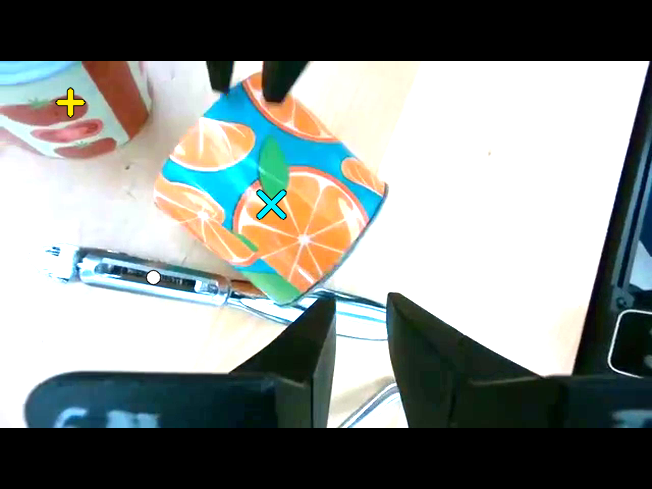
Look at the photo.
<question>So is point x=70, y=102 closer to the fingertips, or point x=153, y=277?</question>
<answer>point x=153, y=277</answer>
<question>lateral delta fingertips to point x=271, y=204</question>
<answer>left: 1.1 inches</answer>
